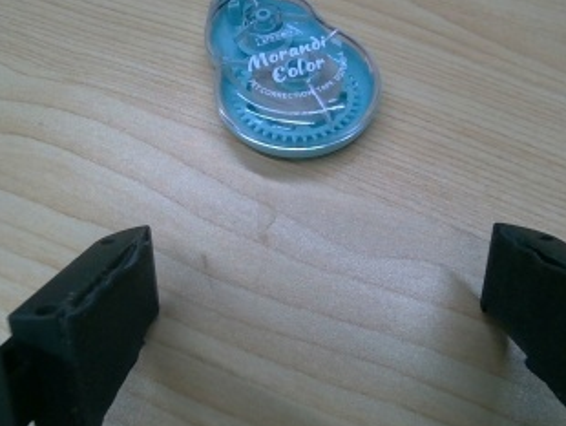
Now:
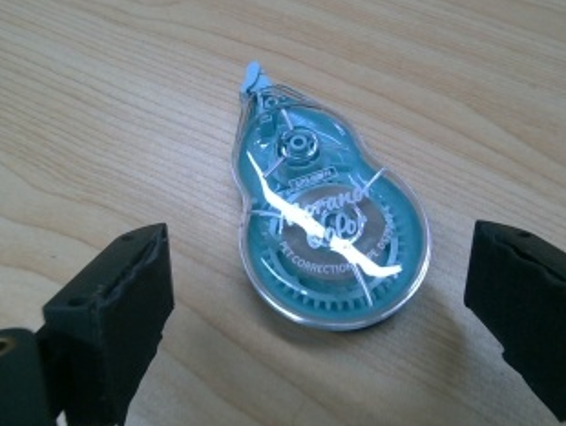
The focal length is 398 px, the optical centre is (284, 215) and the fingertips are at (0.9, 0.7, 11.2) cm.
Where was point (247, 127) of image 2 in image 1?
[217, 9]
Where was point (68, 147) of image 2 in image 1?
[49, 41]
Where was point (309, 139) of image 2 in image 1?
[272, 12]
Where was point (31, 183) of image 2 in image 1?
[16, 70]
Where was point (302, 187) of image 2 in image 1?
[267, 42]
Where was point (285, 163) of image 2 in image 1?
[253, 26]
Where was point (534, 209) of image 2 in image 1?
[470, 73]
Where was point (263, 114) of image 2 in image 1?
out of view
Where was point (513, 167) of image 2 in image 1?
[452, 44]
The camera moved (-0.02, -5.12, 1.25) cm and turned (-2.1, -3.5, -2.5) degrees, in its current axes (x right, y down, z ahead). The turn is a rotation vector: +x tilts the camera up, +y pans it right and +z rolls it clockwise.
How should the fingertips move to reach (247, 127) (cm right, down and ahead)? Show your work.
Same point in image 1: (217, 9)
Lens distortion: small
Corrected for the turn = (217, 9) rotated by (2.1, 3.5, 2.5) degrees = (250, -10)
Parallax in y = -10 - 127 = -137 px
Pixels from centre = -10 - 215 = -225 px
Depth = (focal length * move down - pixels from centre * move ahead) / parallax = (398 * (-5.12) - (-225) * 1.25) / (-137) = (-2037.76 - (-281.25)) / (-137) = -1756.51 / (-137) = 12.8 cm
Right of the camera = (x - centre x) * depth / focal length = (247 - 284) * 12.8 / 398 = -1.2 cm
Down from the camera = (y - centre y) * depth / focal length = (127 - 215) * 12.8 / 398 = -2.8 cm
Offset = (right, down, depth) - fingertips = (-1.2, -2.8, 12.8) - (0.9, 0.7, 11.2) = (-2.1, -3.5, 1.6) cm
Between the fingers? no
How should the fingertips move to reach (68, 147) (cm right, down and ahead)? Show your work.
Same point in image 1: (49, 41)
Lens distortion: small
Corrected for the turn = (49, 41) rotated by (2.1, 3.5, 2.5) degrees = (85, 20)
Parallax in y = 20 - 147 = -127 px
Pixels from centre = 20 - 215 = -195 px
Depth = (focal length * move down - pixels from centre * move ahead) / parallax = (398 * (-5.12) - (-195) * 1.25) / (-127) = (-2037.76 - (-243.75)) / (-127) = -1794.01 / (-127) = 14.1 cm
Right of the camera = (x - centre x) * depth / focal length = (68 - 284) * 14.1 / 398 = -7.7 cm
Down from the camera = (y - centre y) * depth / focal length = (147 - 215) * 14.1 / 398 = -2.4 cm
Offset = (right, down, depth) - fingertips = (-7.7, -2.4, 14.1) - (0.9, 0.7, 11.2) = (-8.6, -3.1, 2.9) cm
Between the fingers? no
